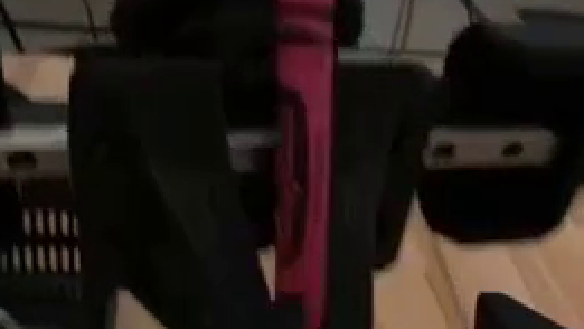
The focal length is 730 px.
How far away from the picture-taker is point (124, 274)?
160 mm

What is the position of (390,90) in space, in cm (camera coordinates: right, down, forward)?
(2.1, -1.6, 15.6)

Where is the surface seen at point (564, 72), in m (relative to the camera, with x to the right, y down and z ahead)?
(0.066, -0.022, 0.174)

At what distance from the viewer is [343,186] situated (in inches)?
5.51

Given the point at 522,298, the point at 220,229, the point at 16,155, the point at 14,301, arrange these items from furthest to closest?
the point at 522,298
the point at 14,301
the point at 16,155
the point at 220,229

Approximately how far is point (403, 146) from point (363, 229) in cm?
3.4

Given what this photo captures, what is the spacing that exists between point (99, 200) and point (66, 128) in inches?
0.84

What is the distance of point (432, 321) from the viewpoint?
1.478 ft

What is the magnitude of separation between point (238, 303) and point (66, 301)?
33.0cm

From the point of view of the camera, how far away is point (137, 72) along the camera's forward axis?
5.71 inches

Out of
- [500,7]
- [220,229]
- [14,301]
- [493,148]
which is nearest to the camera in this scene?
[220,229]

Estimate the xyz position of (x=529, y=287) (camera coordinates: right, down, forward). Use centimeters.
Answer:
(16.3, 8.5, 49.0)

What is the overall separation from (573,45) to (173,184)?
103 millimetres

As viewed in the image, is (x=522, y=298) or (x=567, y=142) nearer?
(x=567, y=142)

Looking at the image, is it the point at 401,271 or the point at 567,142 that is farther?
the point at 401,271

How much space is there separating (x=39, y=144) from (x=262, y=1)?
6.2 cm

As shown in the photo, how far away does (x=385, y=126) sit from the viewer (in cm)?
15.3

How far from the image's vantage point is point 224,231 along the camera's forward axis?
132 mm

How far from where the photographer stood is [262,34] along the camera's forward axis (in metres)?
0.172

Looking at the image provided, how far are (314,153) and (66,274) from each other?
34.8cm

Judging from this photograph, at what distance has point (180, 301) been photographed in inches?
5.34

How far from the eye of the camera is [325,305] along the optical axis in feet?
0.392

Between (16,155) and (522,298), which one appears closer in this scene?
(16,155)
